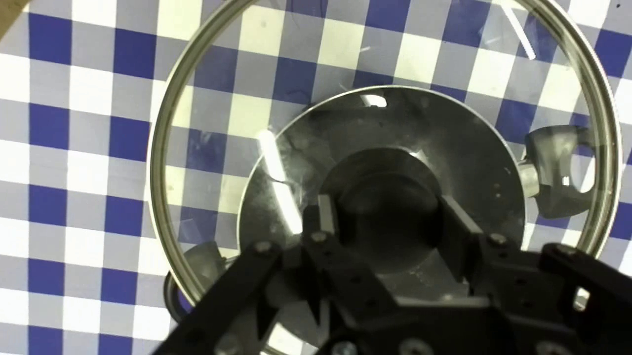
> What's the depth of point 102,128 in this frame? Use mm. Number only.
378
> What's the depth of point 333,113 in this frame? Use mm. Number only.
197
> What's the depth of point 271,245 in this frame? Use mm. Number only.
118
